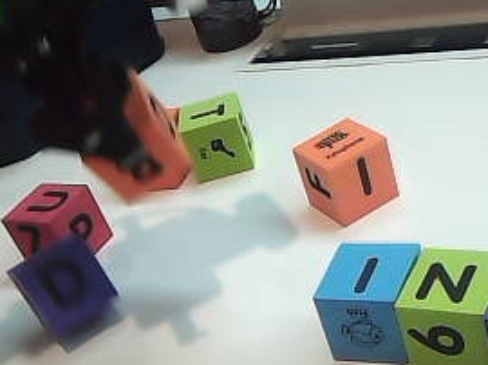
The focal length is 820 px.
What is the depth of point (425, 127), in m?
0.678
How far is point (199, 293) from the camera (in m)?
0.584
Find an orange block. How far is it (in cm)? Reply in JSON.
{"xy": [346, 161], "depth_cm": 57.3}
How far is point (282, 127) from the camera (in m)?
0.748
